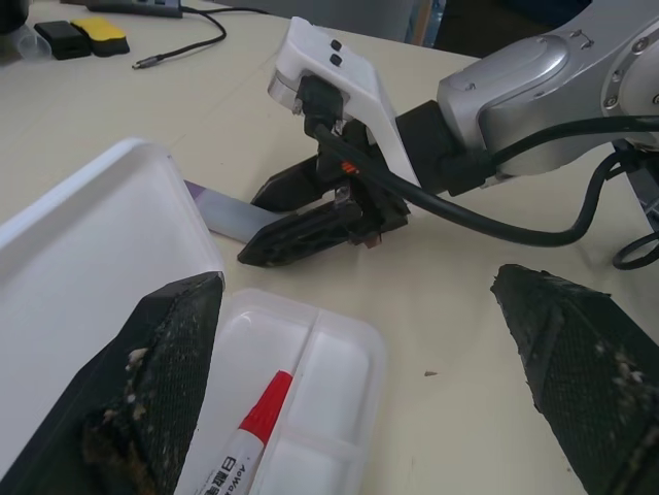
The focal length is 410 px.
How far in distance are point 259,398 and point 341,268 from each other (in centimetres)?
9.4

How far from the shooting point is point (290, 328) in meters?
0.220

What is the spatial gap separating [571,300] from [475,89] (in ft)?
0.472

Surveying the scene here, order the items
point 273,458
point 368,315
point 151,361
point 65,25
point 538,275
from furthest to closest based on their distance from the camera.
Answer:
point 65,25 → point 368,315 → point 273,458 → point 538,275 → point 151,361

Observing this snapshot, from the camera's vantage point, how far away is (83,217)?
0.132 meters

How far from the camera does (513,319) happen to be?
0.308ft

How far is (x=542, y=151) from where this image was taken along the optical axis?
19.0cm

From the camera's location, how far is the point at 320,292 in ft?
0.786

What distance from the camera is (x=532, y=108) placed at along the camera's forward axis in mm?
181

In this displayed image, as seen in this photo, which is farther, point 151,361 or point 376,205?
point 376,205

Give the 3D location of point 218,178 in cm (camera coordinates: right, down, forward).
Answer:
(-8.2, -5.3, 30.3)

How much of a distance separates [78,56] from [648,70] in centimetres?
50.9

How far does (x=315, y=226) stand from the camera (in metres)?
0.216

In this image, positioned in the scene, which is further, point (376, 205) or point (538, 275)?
point (376, 205)

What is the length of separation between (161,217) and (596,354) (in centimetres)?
15.9

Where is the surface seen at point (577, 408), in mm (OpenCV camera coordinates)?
(44, 28, 71)

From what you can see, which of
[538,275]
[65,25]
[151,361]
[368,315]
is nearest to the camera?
[151,361]

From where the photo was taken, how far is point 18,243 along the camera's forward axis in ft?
0.357

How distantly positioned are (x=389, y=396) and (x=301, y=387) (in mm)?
44

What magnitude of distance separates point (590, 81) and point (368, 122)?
0.321 feet

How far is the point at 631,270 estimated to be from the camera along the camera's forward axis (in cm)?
29.3

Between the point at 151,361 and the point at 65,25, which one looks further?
the point at 65,25

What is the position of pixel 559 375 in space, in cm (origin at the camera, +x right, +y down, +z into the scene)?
(4.4, 2.4, 7.6)
